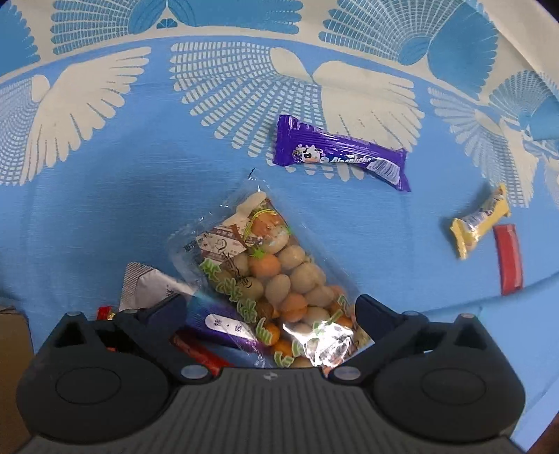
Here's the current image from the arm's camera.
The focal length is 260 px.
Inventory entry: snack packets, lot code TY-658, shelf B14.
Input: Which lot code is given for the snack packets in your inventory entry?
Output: TY-658
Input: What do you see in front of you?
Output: A clear packet of round brown and orange snacks lies among purple, yellow and red wrapped items on a blue patterned cloth, with my black gripper fingers in the foreground.
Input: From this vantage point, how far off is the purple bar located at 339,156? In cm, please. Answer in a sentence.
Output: Relative to the camera, the purple bar located at 339,156 sits at a depth of 17.7 centimeters.
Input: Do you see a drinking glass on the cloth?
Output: No, there is no drinking glass in view.
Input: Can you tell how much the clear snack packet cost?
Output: No, the photo doesn't show that.
